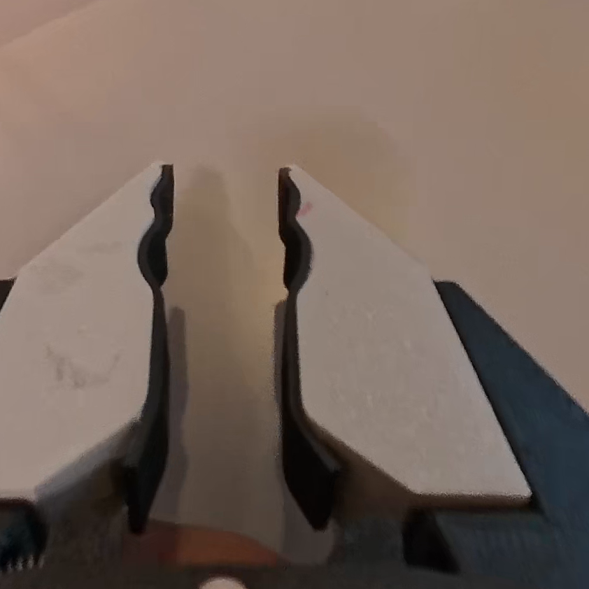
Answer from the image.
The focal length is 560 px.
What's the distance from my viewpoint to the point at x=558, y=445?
7.6 cm
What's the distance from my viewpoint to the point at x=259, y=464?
16.5 cm
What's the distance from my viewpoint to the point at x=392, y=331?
8.9 cm
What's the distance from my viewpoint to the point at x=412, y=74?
22.2 cm
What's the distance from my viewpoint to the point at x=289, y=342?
8.6 cm
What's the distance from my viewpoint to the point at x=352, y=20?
23.4 cm
